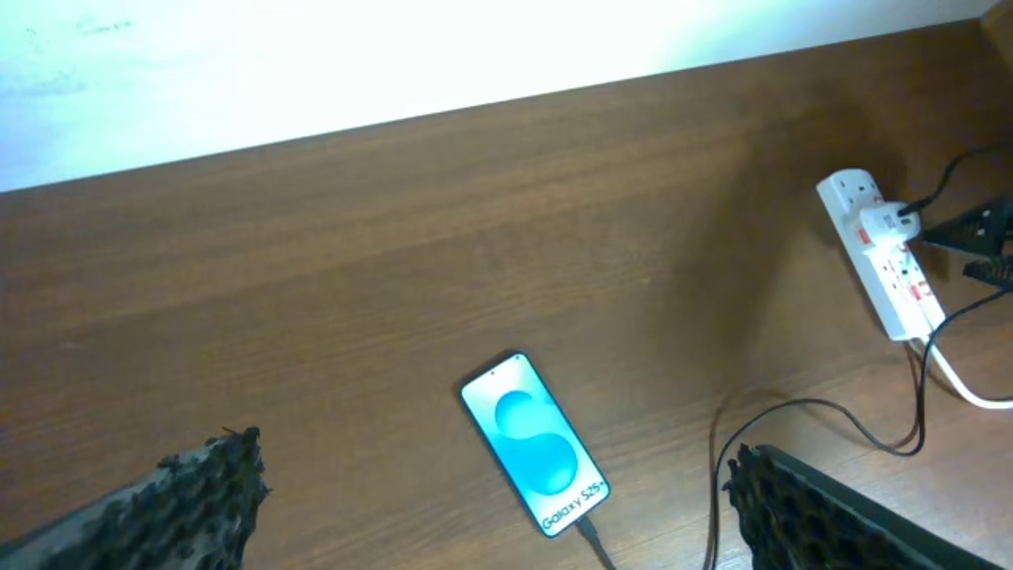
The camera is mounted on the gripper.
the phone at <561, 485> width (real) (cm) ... 7.3
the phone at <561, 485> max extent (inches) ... 6.2
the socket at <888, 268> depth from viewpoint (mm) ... 585
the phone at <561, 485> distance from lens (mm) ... 471
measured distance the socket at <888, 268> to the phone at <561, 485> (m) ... 0.453
